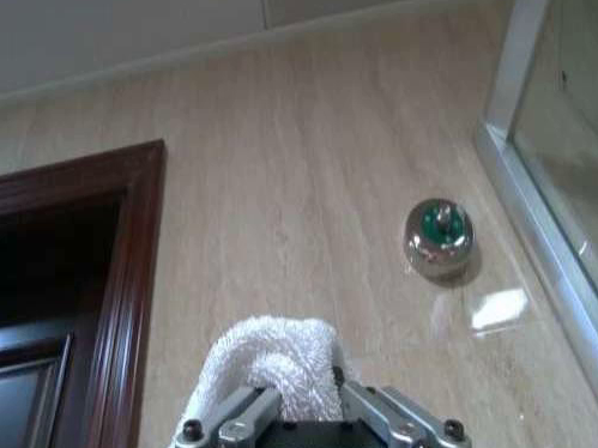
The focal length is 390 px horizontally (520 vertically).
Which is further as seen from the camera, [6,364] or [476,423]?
[6,364]

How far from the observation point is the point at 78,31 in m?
0.802

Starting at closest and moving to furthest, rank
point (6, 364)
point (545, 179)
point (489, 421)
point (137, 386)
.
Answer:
point (489, 421) → point (137, 386) → point (545, 179) → point (6, 364)

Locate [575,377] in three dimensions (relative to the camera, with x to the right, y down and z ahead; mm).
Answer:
(286, 120, 402)

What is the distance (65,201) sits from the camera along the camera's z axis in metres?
0.637

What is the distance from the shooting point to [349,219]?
0.568 metres

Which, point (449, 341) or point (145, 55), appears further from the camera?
point (145, 55)

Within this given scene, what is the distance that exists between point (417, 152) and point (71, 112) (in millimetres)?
698

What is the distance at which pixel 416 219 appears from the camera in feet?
1.734

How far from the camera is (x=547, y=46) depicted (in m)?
0.522

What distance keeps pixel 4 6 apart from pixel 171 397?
0.709 meters

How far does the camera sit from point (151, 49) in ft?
2.758

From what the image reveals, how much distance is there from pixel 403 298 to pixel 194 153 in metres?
0.411

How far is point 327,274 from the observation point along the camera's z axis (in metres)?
0.519

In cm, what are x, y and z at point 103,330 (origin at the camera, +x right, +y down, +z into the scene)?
(-26.4, 10.7, 51.3)

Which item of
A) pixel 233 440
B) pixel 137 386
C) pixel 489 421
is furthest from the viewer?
pixel 137 386

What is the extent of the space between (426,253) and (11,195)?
0.680 m

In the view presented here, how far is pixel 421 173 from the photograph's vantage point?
600 mm

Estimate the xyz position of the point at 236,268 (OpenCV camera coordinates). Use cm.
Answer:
(-8.8, 4.8, 54.5)

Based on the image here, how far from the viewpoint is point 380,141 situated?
0.650 metres

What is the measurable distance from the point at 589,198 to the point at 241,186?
47.2cm

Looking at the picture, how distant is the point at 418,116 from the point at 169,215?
43.0cm

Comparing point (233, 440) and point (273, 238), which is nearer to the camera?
point (233, 440)
